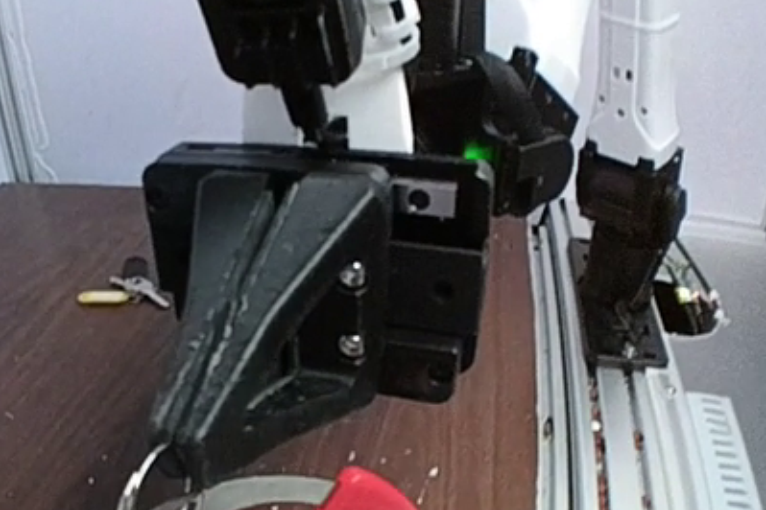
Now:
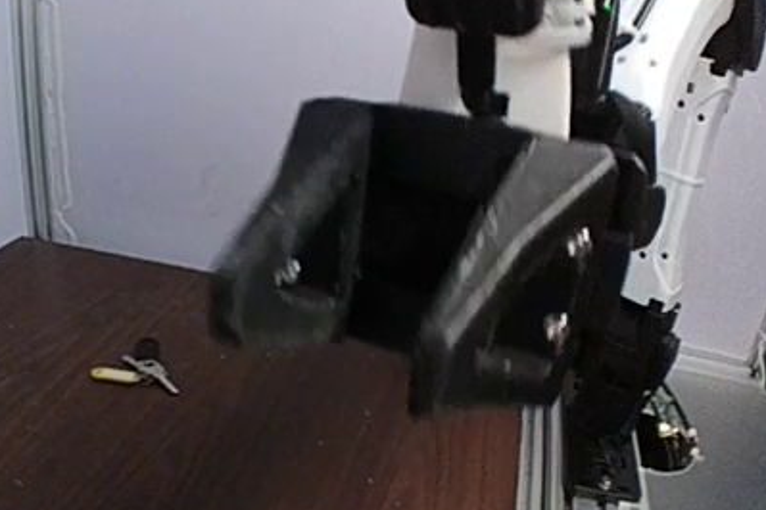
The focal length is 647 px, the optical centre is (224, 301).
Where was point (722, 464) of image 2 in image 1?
[749, 325]
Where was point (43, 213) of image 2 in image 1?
[20, 155]
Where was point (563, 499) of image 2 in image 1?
[586, 372]
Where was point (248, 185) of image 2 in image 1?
[223, 96]
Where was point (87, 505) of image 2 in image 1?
[80, 428]
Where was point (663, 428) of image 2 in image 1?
[682, 293]
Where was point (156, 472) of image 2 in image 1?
[151, 386]
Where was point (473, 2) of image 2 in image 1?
moved
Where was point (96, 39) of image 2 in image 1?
out of view
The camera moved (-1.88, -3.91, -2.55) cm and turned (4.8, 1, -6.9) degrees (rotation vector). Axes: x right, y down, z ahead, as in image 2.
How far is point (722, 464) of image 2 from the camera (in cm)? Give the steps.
Same point in image 1: (749, 325)
Lens distortion: too large to triangulate
Depth ≈ 46.8 cm
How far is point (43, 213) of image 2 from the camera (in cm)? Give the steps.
Same point in image 1: (20, 155)
Lens distortion: too large to triangulate
Depth ≈ 95.0 cm
